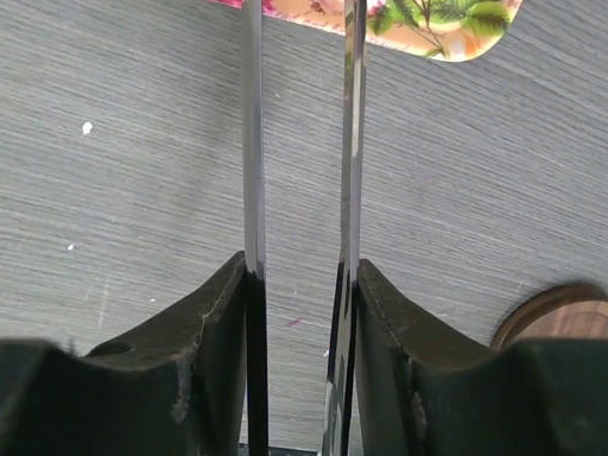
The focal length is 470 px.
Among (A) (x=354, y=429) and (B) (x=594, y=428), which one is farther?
(A) (x=354, y=429)

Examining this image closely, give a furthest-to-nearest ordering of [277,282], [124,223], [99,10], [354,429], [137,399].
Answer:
1. [354,429]
2. [277,282]
3. [124,223]
4. [99,10]
5. [137,399]

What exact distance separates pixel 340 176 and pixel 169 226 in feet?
0.28

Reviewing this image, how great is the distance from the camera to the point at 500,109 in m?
0.22

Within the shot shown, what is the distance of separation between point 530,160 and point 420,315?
18.1 cm

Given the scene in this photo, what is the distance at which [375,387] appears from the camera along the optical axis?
0.312 ft

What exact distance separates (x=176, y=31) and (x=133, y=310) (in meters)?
0.14

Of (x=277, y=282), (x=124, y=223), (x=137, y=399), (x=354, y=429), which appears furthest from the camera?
(x=354, y=429)

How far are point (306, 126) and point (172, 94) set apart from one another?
6.0cm

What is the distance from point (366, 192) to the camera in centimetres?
23.5

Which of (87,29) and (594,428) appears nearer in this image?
(594,428)

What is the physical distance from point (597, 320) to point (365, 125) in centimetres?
20.7

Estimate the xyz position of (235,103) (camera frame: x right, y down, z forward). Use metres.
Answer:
(-0.029, -0.054, 0.200)

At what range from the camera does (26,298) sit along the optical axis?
235 millimetres

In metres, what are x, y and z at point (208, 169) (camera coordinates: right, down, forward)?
(-0.044, -0.027, 0.214)

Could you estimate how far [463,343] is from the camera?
0.08 meters

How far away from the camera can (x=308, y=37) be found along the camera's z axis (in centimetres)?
19.0

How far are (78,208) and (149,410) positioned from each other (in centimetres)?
18.3

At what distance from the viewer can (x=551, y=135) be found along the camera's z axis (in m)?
0.23

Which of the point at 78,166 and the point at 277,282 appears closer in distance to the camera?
the point at 78,166

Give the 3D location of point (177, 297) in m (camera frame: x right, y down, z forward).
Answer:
(-0.067, 0.037, 0.250)

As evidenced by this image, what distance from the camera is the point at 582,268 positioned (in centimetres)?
28.9

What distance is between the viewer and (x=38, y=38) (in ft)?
0.57
